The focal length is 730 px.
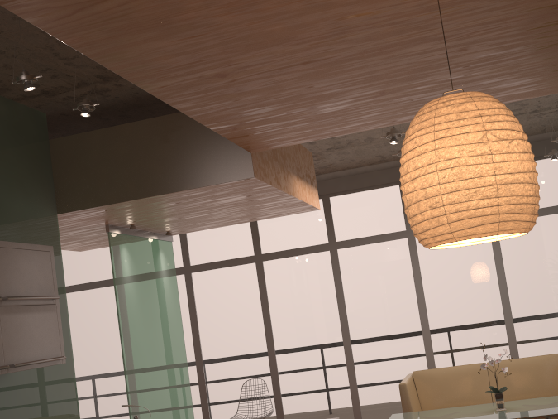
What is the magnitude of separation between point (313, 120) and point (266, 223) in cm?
526

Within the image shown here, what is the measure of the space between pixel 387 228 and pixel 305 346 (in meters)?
1.86

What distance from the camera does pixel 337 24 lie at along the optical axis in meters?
3.09

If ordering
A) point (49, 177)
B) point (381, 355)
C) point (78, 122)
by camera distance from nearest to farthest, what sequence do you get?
point (49, 177) < point (78, 122) < point (381, 355)

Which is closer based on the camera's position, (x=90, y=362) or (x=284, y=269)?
(x=284, y=269)

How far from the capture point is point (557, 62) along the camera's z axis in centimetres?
402

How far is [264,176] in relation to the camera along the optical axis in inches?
214

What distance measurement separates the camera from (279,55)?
132 inches

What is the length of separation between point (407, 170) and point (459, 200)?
20 cm

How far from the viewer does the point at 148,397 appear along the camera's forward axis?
6486 millimetres

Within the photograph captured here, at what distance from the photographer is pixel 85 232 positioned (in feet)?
21.7

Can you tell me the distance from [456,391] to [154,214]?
3.80m

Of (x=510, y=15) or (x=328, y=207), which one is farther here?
(x=328, y=207)

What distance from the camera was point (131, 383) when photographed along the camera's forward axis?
6.23 m

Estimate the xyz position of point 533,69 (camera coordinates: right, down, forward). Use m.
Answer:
(1.43, -0.79, 4.08)

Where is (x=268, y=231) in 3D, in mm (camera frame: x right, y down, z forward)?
(-140, 294, 9722)

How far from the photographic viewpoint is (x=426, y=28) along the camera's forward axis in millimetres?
3264

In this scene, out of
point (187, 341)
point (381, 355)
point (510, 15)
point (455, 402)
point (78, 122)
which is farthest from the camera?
point (187, 341)

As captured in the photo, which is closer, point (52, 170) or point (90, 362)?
point (52, 170)

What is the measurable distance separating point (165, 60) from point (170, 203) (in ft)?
8.52

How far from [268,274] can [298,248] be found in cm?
53

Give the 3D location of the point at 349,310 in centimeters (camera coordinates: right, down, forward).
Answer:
(90, 129, 931)

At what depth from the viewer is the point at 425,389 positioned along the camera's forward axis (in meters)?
7.75
